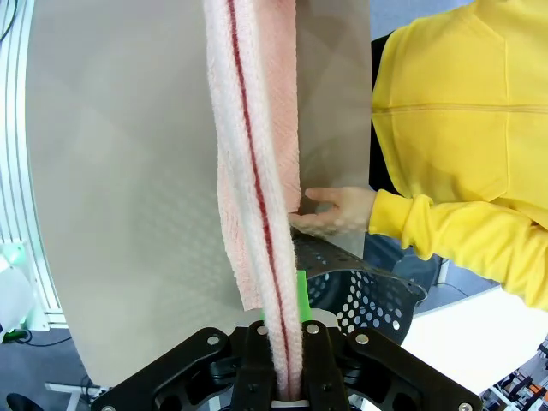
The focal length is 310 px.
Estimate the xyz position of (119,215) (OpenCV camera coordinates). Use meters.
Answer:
(-0.255, 0.007, 0.464)

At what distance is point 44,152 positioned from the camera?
0.405 metres

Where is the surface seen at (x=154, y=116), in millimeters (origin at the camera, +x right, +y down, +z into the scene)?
(-186, -145, 440)

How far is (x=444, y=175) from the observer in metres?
0.438

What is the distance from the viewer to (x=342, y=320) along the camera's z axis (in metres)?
0.560

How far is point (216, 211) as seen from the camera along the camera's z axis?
0.502 meters

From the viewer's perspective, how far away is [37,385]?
1.424m

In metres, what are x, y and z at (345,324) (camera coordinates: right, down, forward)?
(0.133, 0.216, 0.551)

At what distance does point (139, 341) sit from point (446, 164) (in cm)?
62.8

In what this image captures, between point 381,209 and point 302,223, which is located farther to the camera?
point 302,223

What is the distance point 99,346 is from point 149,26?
593 mm

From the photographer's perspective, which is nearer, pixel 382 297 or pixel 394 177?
pixel 382 297

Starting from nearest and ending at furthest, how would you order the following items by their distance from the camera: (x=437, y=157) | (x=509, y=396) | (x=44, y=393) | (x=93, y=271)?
1. (x=437, y=157)
2. (x=93, y=271)
3. (x=44, y=393)
4. (x=509, y=396)

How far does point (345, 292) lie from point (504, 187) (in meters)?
0.345

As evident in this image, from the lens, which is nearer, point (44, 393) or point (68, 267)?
point (68, 267)

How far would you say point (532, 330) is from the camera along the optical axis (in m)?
0.937

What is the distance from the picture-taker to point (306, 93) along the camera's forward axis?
1.593 feet

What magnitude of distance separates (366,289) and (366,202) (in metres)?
0.163

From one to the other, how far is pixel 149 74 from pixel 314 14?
0.291 meters

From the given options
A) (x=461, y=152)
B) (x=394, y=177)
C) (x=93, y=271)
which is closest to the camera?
(x=461, y=152)

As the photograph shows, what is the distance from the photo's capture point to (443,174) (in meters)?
0.439

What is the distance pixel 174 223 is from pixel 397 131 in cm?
41.9

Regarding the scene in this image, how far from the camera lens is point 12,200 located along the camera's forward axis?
523 millimetres
